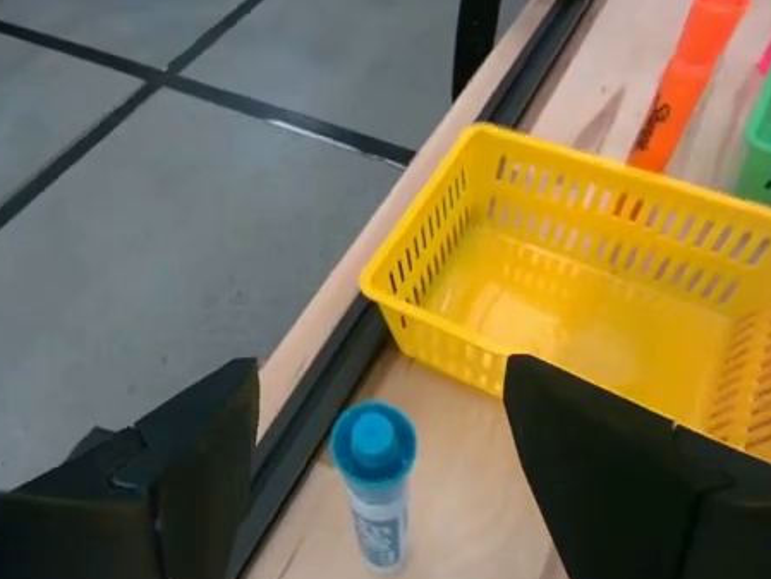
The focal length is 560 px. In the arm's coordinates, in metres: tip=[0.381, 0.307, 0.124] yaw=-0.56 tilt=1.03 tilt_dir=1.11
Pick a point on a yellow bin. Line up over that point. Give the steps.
Yellow bin: at (608, 299)
Going straight down, the gripper lands at: (394, 420)
Offset right in the picture ≈ 0.098 m
Offset up in the picture ≈ 0.107 m
Picture right, in the arm's axes = (cos(yaw), sin(yaw)) = (cos(-0.56), sin(-0.56)) = (0.847, -0.531)
Picture up, in the arm's axes = (-sin(yaw), cos(yaw)) = (0.531, 0.847)
Move = offset right × picture right + offset up × picture up = 0.098 × (0.847, -0.531) + 0.107 × (0.531, 0.847) = (0.140, 0.039) m
Target = tip + move = (0.381, 0.307) + (0.140, 0.039) = (0.521, 0.346) m
Length of the move = √(0.140² + 0.039²) = 0.145 m
Lined up to begin with (within 0.02 m)? 0.145 ≥ 0.02, so no
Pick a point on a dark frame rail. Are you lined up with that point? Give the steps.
Dark frame rail: at (333, 385)
Going straight down, the gripper lands at: (394, 420)
Offset right in the picture ≈ -0.030 m
Offset up in the picture ≈ 0.061 m
Picture right, in the arm's axes = (cos(yaw), sin(yaw)) = (cos(-0.56), sin(-0.56)) = (0.847, -0.531)
Picture up, in the arm's axes = (-sin(yaw), cos(yaw)) = (0.531, 0.847)
Move = offset right × picture right + offset up × picture up = -0.030 × (0.847, -0.531) + 0.061 × (0.531, 0.847) = (0.007, 0.068) m
Target = tip + move = (0.381, 0.307) + (0.007, 0.068) = (0.388, 0.375) m
Length of the move = √(0.007² + 0.068²) = 0.068 m
Lined up (within 0.02 m)? 0.068 ≥ 0.02, so no
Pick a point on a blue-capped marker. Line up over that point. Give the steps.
Blue-capped marker: at (373, 481)
Going straight down, the gripper lands at: (394, 420)
Offset right in the picture ≈ -0.006 m
Offset up in the picture ≈ -0.013 m
Picture right, in the arm's axes = (cos(yaw), sin(yaw)) = (cos(-0.56), sin(-0.56)) = (0.847, -0.531)
Picture up, in the arm's axes = (-sin(yaw), cos(yaw)) = (0.531, 0.847)
Move = offset right × picture right + offset up × picture up = -0.006 × (0.847, -0.531) + (-0.013) × (0.531, 0.847) = (-0.012, -0.008) m
Target = tip + move = (0.381, 0.307) + (-0.012, -0.008) = (0.369, 0.299) m
Length of the move = √((-0.012)² + (-0.008)²) = 0.014 m
Lined up to begin with (within 0.02 m)? 0.014 < 0.02, so yes
